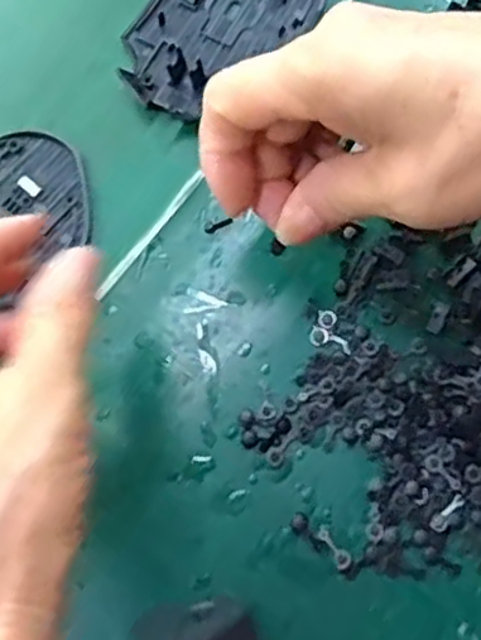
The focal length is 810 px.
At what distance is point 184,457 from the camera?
1.043ft

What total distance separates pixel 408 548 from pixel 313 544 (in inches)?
1.32

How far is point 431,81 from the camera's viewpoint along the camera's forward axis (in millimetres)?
208

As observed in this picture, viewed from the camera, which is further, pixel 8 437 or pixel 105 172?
pixel 105 172

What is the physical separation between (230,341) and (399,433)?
7.2 centimetres

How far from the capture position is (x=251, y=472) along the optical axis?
1.034ft

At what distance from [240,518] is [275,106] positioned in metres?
0.156

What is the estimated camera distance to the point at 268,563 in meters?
0.311

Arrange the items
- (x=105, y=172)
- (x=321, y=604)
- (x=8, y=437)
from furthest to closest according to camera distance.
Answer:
1. (x=105, y=172)
2. (x=321, y=604)
3. (x=8, y=437)

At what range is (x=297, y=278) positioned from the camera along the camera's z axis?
32.8 cm

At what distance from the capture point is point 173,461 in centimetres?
31.8

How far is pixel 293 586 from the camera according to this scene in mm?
310

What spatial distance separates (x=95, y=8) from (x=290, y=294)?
170 mm

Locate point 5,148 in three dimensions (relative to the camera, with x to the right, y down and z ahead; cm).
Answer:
(-10.3, -7.6, 35.6)

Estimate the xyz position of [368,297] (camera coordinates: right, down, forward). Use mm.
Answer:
(51, -10, 324)

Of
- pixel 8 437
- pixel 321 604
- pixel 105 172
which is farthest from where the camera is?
pixel 105 172

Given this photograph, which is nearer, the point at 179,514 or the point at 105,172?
the point at 179,514

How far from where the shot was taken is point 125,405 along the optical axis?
0.323m

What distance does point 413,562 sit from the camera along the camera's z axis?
0.306 metres

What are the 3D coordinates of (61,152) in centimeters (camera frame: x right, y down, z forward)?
(-7.9, -7.4, 35.3)

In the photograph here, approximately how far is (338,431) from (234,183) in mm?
107

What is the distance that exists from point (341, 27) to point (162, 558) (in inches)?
7.71
